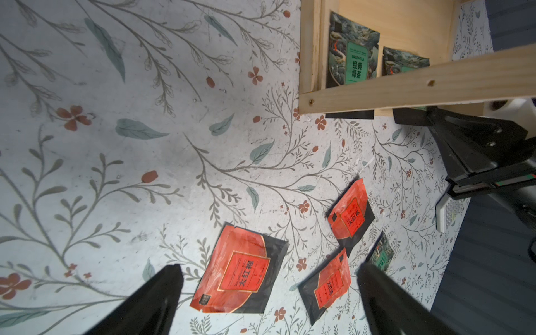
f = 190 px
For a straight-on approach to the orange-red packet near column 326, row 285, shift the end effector 3.3 inches right and 6.8 inches down.
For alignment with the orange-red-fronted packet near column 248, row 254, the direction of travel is left.
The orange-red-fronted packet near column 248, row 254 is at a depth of 7.7 inches.
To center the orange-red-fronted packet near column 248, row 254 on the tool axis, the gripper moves 0.8 inches left and 3.0 inches down.
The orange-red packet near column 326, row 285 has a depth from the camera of 10.4 inches.
